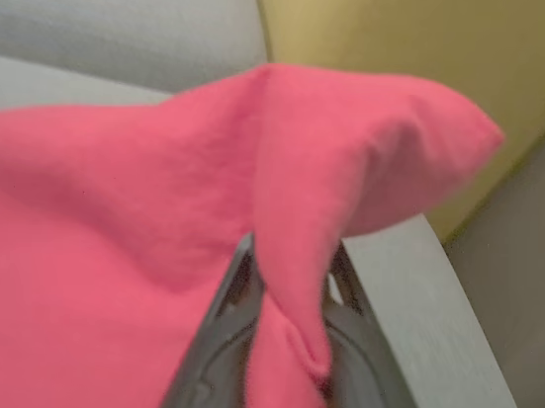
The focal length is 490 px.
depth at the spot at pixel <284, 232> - 8 centimeters.
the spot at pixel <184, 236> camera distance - 11 centimeters.
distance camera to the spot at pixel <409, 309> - 31 centimeters.
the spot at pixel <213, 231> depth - 11 centimeters.
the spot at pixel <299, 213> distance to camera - 8 centimeters.
